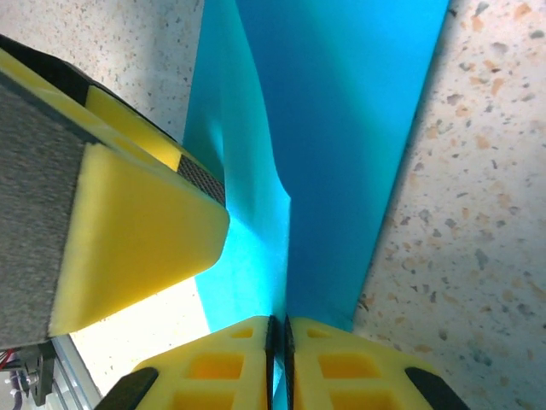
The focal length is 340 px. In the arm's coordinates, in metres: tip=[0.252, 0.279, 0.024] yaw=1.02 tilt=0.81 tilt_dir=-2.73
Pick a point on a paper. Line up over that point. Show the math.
Paper: pixel (341, 112)
Spot straight below the gripper: (308, 318)
Error right in the image ≈ 0.013 m
Error up in the image ≈ 0.061 m
Image right, in the arm's axes = (cos(yaw), sin(yaw)) = (cos(1.02), sin(1.02)) = (0.523, 0.852)
Image up, in the arm's axes = (-sin(yaw), cos(yaw)) = (-0.852, 0.523)
Move = error right · image right + error up · image up = 0.013 · (0.523, 0.852) + 0.061 · (-0.852, 0.523) = (-0.045, 0.043) m
Goal = tip + move = (0.252, 0.279) + (-0.045, 0.043) = (0.207, 0.322) m
Distance to move = √((-0.045)² + 0.043²) = 0.062 m
Lined up before the move (within 0.02 m)? 0.062 ≥ 0.02, so no
